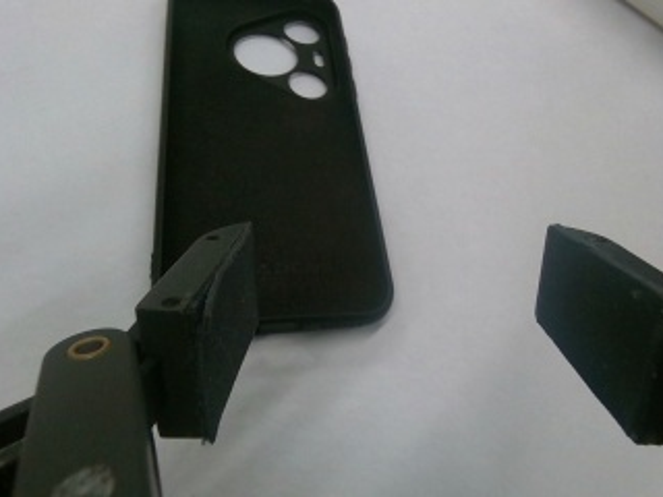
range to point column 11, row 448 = 6.2cm.
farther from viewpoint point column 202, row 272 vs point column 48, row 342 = Point column 48, row 342.
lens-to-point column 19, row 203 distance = 15.3cm.
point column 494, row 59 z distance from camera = 24.7cm.
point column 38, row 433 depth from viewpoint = 5.4cm.
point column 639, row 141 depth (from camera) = 24.0cm.
